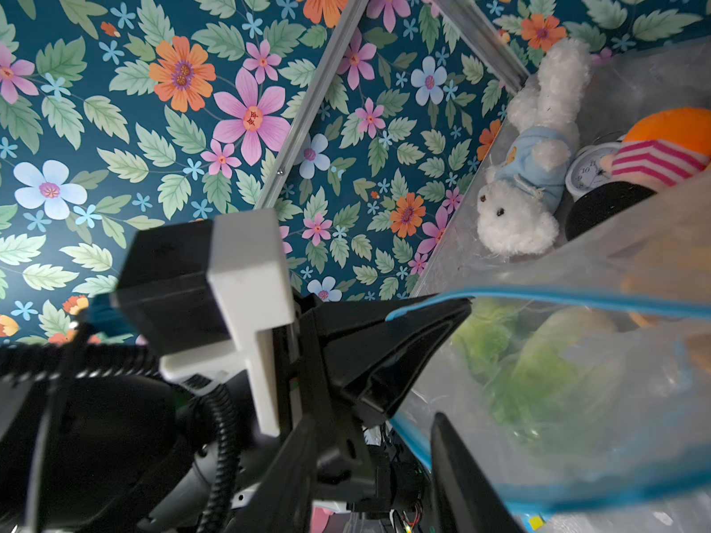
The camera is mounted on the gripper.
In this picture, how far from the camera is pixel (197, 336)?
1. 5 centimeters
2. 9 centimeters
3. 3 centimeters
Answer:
2
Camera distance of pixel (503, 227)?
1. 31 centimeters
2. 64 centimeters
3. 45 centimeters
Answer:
3
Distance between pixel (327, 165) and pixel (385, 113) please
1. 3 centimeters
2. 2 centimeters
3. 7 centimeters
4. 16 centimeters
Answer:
4
